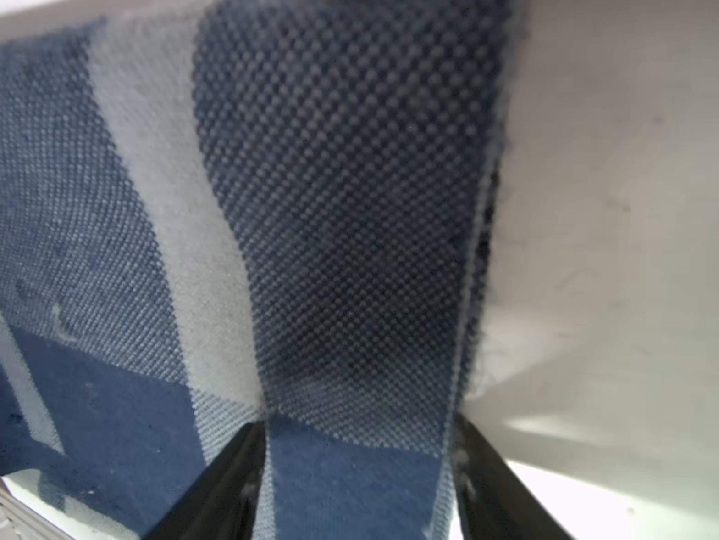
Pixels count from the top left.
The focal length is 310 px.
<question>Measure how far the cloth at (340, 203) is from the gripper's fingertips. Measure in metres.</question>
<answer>0.068 m</answer>
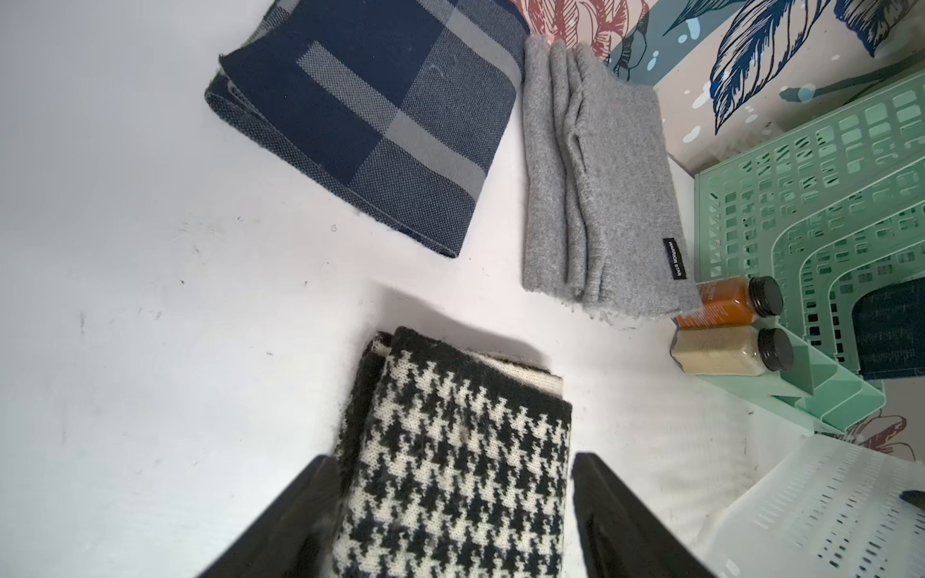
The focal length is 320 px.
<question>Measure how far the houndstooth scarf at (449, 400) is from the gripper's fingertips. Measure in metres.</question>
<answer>0.137 m</answer>
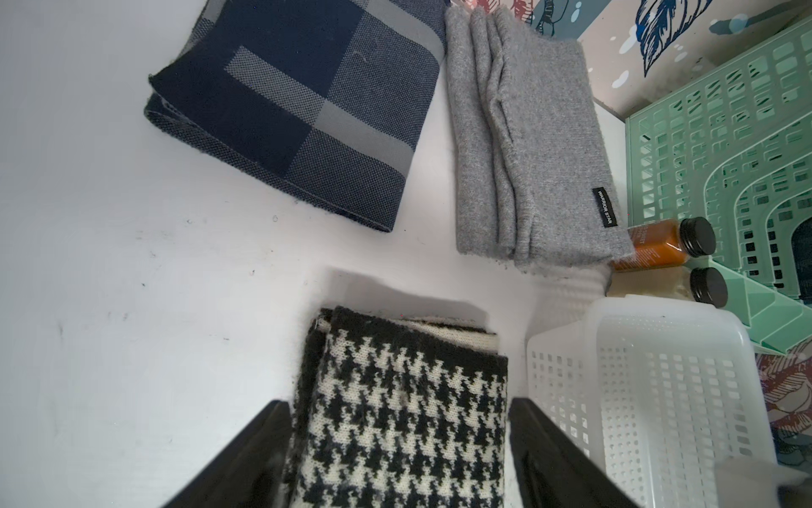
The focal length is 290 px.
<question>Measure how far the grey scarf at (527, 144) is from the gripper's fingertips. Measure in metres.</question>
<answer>0.307 m</answer>
